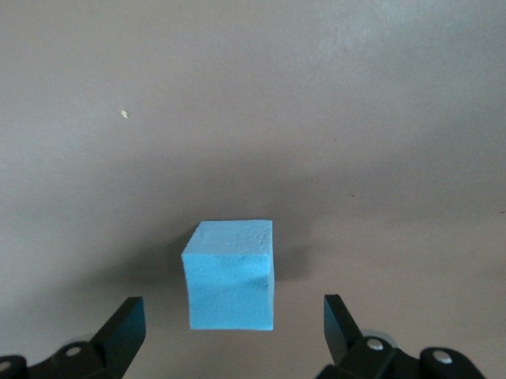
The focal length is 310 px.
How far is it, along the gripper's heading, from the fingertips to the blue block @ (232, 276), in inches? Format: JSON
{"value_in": 1.0}

